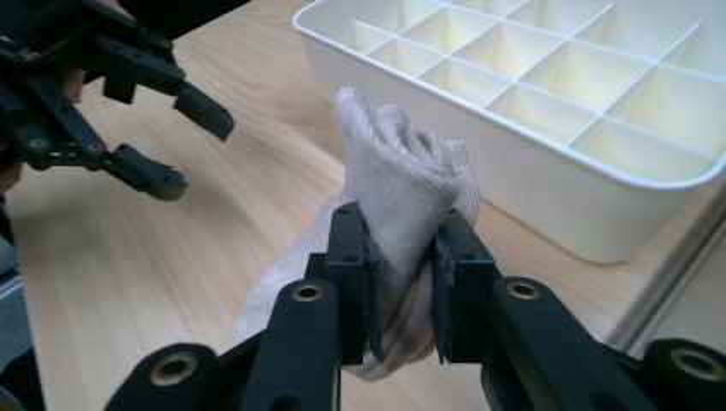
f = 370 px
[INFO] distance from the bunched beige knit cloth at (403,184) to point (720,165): 14.9cm.
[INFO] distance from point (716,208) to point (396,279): 24.2cm.
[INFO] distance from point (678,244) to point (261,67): 39.9cm.
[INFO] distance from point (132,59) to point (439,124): 18.9cm.
